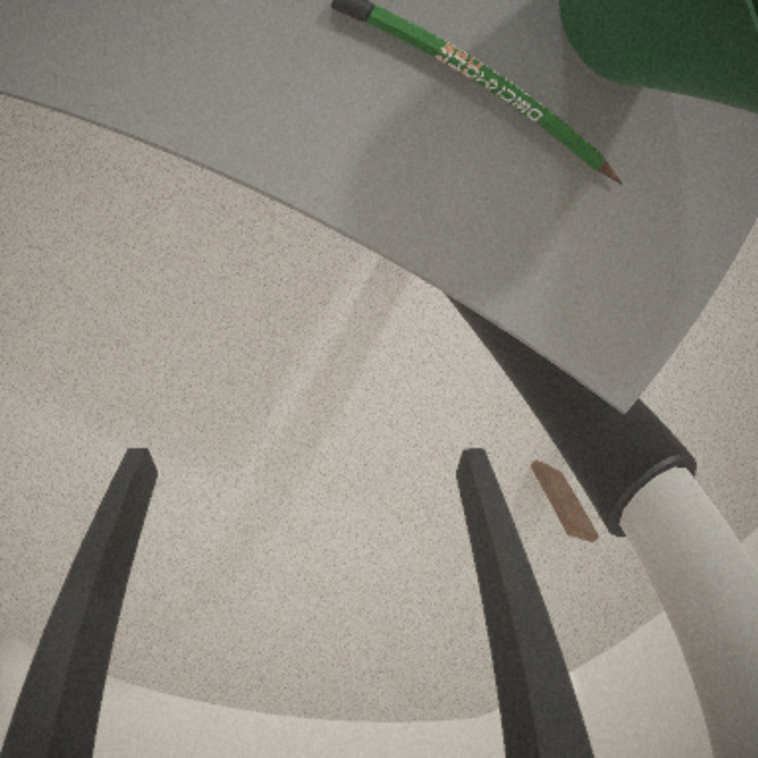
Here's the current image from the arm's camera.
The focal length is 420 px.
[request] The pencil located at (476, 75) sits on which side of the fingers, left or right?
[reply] right
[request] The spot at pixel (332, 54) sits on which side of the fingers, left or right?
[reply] right
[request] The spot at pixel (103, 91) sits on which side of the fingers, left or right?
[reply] left
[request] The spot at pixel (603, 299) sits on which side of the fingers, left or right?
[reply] right
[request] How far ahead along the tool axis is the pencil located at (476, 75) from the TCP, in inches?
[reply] 3.1 inches
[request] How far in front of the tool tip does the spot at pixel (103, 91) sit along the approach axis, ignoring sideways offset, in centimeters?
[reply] 8.0 centimeters
